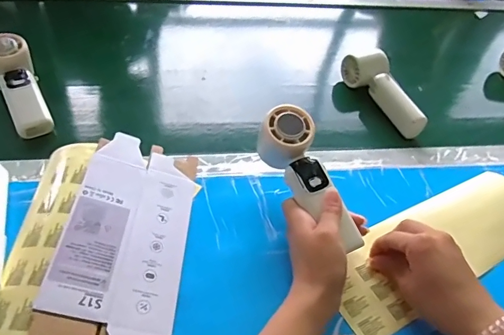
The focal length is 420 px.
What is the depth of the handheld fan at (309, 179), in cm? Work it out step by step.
Edge pixels: (284, 104), (347, 253)
Physical size ≈ 17.3 cm
Apparent size = √((347 − 284)² + (253 − 104)²) = 162 px
Depth = focal length × physical size / apparent size = 420 × 17.3 / 162 = 44.9 cm
